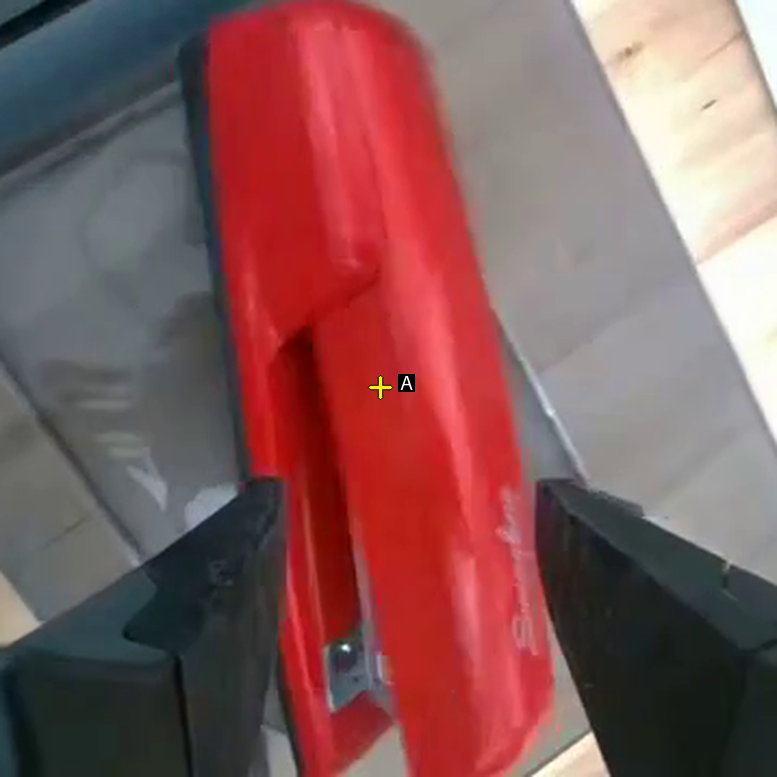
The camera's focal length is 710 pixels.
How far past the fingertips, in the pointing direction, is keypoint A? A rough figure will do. 4 cm or so.
